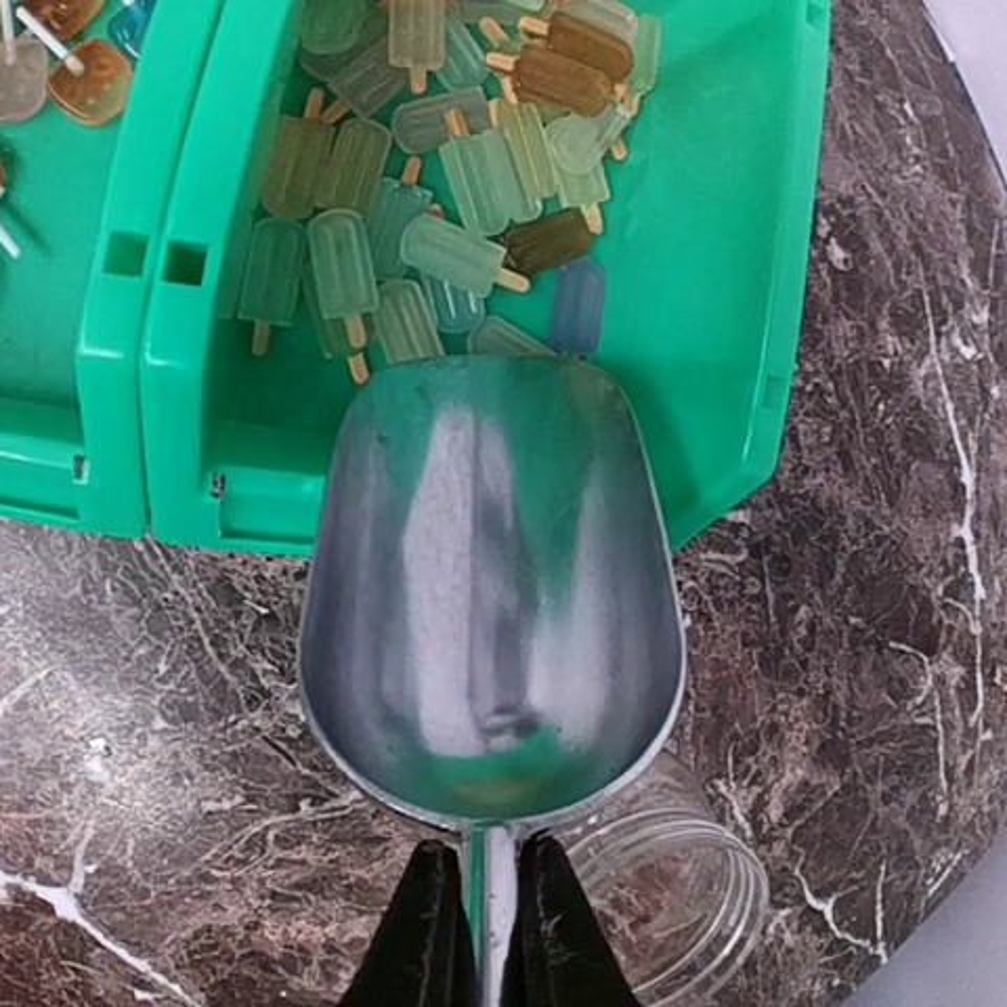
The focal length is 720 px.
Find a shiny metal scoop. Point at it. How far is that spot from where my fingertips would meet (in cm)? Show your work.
Where the fingertips would meet: at (486, 869), depth ≈ 9.4 cm
Shiny metal scoop: at (496, 640), depth ≈ 11.4 cm
Ahead = object depth - fingertip depth = 11.4 - 9.4 = 2.0 cm
Right of the fingertips ≈ 0.2 cm
Down from the fingertips ≈ -3.0 cm
Total distance = √(ahead² + right² + down²) = √(2.0² + 0.2² + (-3.0)²) = 3.6 cm
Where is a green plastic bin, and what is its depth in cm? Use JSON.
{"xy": [701, 252], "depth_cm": 15.9}
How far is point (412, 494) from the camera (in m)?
0.133
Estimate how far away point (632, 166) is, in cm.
18.6
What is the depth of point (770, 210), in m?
0.137
